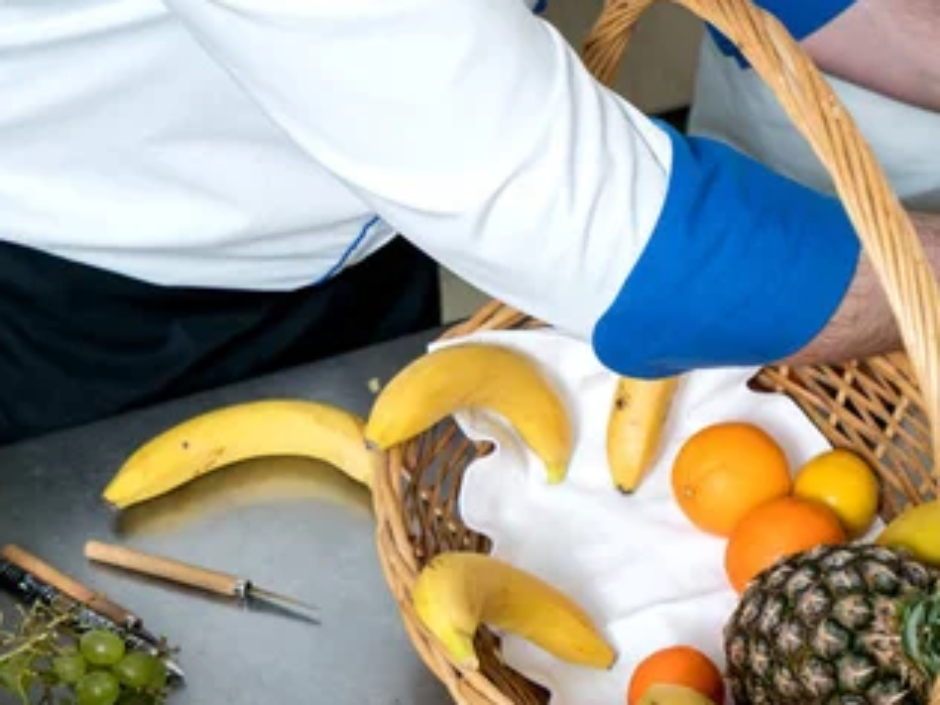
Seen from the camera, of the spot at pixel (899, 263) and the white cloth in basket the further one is the white cloth in basket.
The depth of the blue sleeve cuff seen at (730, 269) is 4 feet.
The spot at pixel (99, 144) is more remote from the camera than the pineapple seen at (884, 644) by 1 foot.
